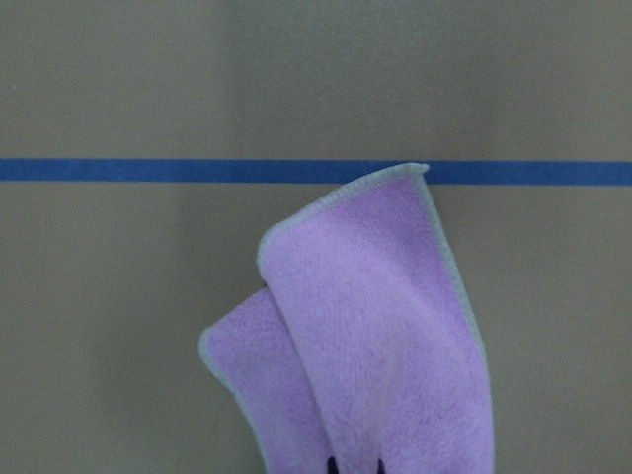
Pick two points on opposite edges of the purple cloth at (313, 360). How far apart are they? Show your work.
True size: about 11.3 cm
Edge pixels: (229, 387), (471, 310)
Apparent size = sqrt((471 - 229)^2 + (387 - 310)^2) = 254 px
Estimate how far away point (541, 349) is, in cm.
20.3
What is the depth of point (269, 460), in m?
0.206
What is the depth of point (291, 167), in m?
0.197
